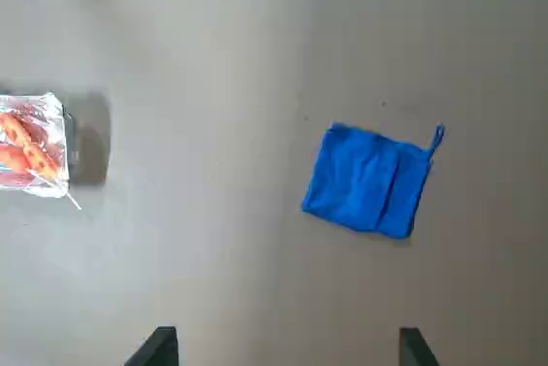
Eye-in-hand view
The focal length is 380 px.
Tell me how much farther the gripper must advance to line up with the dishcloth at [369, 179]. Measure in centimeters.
Something like 44cm.
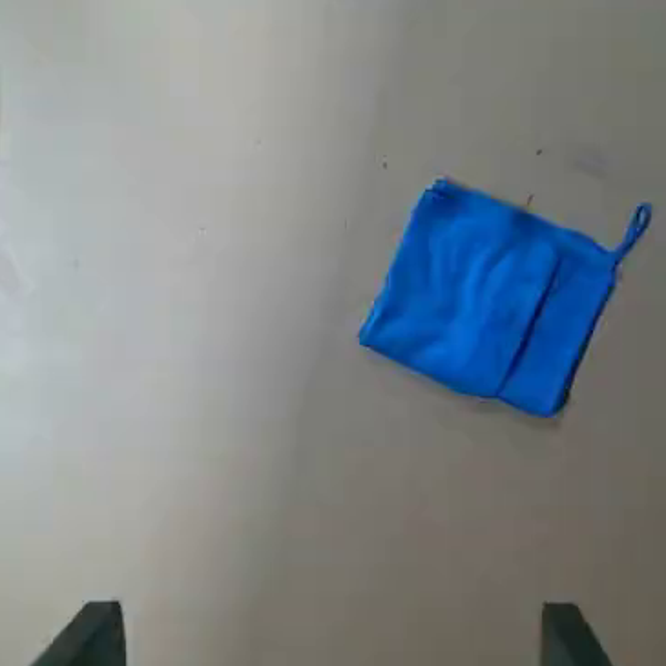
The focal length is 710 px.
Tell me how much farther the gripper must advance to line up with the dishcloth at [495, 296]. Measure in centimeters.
Something like 42cm.
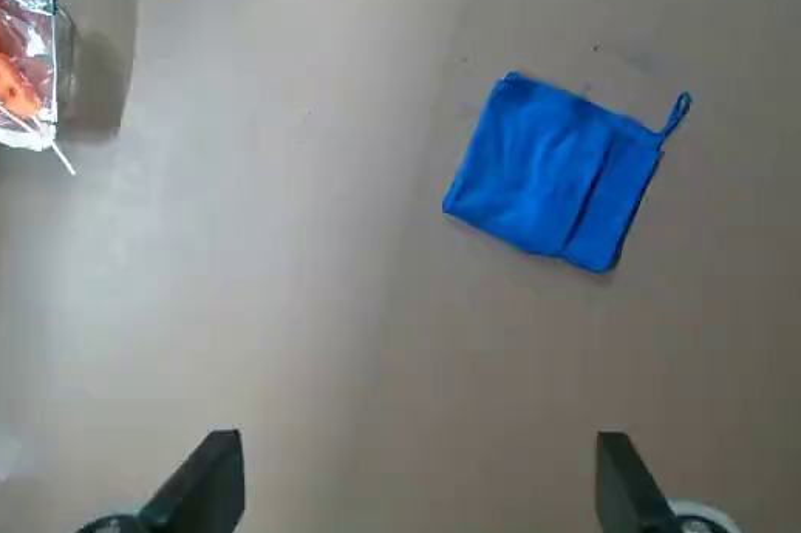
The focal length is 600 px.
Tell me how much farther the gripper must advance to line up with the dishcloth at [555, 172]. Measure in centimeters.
Something like 42cm.
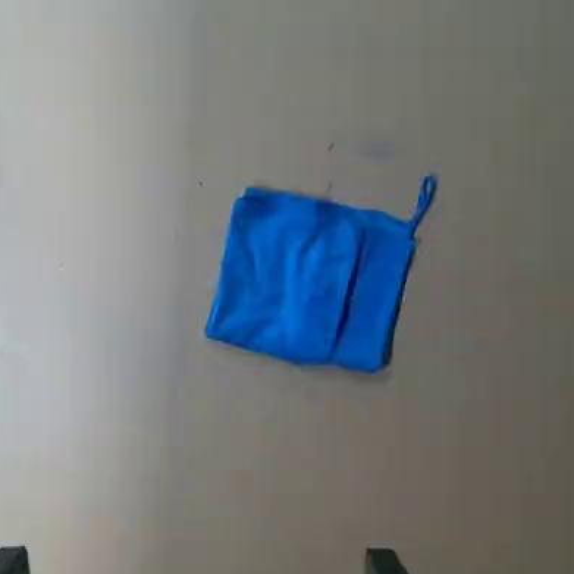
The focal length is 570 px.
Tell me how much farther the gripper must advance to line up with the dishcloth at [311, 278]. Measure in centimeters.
Something like 38cm.
